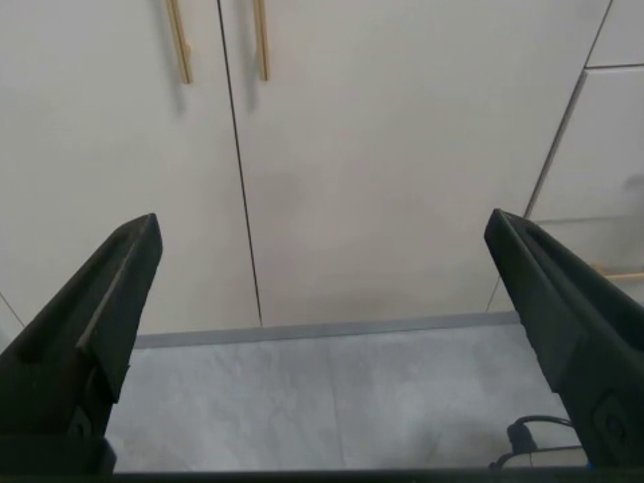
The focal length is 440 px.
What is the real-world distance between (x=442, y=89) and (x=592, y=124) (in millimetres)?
213

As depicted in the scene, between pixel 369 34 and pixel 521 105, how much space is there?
213 mm

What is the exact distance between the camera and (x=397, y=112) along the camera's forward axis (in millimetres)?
535

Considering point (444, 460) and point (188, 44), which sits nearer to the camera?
point (188, 44)

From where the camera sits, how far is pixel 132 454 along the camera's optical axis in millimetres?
695

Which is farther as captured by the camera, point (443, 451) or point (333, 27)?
point (443, 451)

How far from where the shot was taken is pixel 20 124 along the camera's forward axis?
495mm

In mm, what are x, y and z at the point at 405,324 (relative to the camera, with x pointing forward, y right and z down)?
(891, 165, 165)

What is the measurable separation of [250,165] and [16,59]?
278 mm

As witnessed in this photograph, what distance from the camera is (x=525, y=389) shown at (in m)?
0.809

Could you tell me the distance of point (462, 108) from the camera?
0.540m

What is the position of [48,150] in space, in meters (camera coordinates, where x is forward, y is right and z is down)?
(0.522, -0.340, -0.113)

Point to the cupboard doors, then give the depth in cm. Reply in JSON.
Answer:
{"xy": [246, 145], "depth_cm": 54.2}

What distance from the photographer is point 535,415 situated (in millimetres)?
779

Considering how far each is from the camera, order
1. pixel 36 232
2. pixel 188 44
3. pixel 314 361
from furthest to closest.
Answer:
pixel 314 361, pixel 36 232, pixel 188 44

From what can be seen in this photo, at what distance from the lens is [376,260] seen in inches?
27.98

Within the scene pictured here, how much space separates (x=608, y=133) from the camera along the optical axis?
59.0 cm

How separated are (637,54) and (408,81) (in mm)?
262
